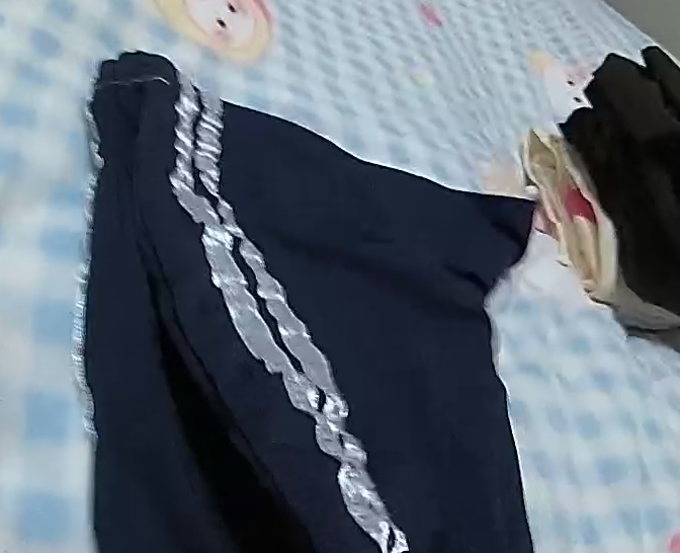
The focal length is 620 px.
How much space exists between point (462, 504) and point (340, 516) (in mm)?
94

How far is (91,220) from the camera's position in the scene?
193 millimetres

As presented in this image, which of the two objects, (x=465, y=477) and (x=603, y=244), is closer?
(x=465, y=477)

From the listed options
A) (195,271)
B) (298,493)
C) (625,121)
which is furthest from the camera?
(625,121)

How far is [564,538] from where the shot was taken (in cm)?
24.0

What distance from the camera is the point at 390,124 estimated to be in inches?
15.24

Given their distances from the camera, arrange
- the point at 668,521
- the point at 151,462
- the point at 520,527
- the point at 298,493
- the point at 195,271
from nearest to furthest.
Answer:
the point at 298,493
the point at 151,462
the point at 195,271
the point at 520,527
the point at 668,521

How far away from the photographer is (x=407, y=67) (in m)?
0.49

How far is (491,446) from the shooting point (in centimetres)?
22.4

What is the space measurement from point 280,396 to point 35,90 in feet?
0.54

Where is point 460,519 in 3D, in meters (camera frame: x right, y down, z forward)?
(0.040, 0.079, 0.192)

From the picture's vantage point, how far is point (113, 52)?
0.874 feet

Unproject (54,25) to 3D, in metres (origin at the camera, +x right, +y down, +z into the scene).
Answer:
(-0.126, -0.119, 0.246)

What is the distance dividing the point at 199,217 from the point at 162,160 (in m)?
0.03

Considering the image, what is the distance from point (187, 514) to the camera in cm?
14.1

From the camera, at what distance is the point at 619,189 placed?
0.44m

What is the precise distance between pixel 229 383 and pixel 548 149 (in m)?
0.46

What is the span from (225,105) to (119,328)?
13.4cm

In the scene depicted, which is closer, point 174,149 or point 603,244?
point 174,149

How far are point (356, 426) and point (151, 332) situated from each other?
70 millimetres

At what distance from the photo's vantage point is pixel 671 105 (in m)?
0.41

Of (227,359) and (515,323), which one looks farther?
(515,323)

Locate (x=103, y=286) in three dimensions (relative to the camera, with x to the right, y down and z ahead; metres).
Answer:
(-0.069, 0.001, 0.174)
